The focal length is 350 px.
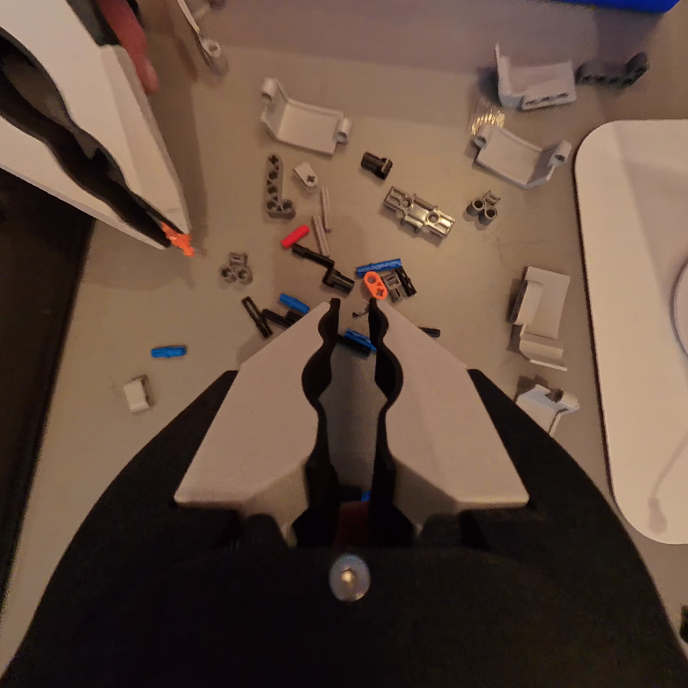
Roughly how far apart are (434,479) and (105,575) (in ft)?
0.182

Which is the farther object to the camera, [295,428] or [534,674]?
[295,428]

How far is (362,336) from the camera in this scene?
17.8cm

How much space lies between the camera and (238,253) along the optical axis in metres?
0.184

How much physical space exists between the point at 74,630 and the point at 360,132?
0.215m

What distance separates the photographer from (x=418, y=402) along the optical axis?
0.084m

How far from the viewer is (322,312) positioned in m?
0.119

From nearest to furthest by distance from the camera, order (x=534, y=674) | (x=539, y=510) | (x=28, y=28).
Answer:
(x=534, y=674) → (x=539, y=510) → (x=28, y=28)

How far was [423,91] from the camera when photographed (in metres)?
0.193

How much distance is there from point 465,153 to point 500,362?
4.61 inches

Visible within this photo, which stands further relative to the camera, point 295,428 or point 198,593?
point 295,428

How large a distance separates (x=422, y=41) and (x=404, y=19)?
0.017 m

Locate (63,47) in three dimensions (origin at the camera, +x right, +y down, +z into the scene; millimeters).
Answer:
(-85, -90, 107)

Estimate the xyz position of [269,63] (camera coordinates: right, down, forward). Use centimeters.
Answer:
(-4.0, -15.6, 19.2)

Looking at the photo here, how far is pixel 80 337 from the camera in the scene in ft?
0.587

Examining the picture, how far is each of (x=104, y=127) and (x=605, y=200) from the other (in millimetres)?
236

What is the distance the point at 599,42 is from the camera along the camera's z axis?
19.7cm

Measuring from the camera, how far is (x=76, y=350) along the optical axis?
179 mm

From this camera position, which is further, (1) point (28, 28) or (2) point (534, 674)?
(1) point (28, 28)

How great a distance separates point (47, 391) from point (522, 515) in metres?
0.202

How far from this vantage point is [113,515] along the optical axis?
62 millimetres

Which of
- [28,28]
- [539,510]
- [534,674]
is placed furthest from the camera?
[28,28]

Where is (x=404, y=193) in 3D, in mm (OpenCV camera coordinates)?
(32, -79, 180)
